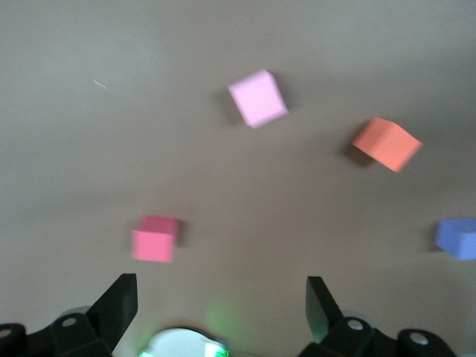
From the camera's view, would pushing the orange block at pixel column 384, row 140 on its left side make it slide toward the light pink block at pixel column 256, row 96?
no

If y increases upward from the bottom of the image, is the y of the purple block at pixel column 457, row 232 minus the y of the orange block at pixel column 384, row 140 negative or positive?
negative

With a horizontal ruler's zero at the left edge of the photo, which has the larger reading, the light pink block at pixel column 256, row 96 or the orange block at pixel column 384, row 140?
the orange block

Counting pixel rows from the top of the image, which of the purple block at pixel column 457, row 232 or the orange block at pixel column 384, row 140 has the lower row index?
the orange block

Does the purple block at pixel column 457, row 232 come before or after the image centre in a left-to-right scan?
after

